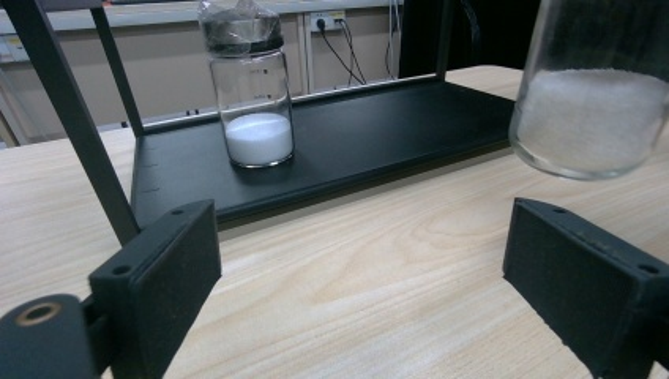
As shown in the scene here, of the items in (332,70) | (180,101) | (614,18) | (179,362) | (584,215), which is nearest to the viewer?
(614,18)

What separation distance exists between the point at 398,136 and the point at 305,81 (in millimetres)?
1465

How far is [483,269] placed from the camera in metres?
0.182

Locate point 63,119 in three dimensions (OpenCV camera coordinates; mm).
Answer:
(-119, -31, 150)

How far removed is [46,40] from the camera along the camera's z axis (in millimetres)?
135

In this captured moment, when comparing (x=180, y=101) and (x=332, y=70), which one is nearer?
(x=180, y=101)

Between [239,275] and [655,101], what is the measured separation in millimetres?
201

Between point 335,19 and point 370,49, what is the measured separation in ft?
0.829

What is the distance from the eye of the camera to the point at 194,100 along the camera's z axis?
1.539 meters

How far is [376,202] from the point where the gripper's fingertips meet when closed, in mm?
131

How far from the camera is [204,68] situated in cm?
148.8

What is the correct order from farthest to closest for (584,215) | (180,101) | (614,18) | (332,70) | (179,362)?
(332,70) → (180,101) → (584,215) → (179,362) → (614,18)

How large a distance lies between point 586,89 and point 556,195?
5.15 inches

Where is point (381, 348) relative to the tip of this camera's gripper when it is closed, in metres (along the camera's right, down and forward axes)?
(0.010, 0.061, 0.032)

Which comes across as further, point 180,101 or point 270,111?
point 180,101

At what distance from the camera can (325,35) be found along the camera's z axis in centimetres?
162.3

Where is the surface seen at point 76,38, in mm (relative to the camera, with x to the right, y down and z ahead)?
(-946, -556, 1252)

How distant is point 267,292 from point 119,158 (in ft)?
0.802

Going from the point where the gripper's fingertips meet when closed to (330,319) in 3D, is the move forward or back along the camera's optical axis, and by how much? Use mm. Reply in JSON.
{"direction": "forward", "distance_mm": 46}

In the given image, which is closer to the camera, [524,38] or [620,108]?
[620,108]

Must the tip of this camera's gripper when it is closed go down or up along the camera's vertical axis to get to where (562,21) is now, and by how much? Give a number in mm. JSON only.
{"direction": "up", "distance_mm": 72}

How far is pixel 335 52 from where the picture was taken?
168.4cm

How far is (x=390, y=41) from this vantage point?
175.1cm

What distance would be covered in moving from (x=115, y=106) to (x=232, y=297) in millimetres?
1559

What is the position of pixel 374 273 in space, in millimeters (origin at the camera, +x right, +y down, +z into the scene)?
(23, 45, 182)

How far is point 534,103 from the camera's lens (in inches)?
5.92

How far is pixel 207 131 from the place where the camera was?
1.141 ft
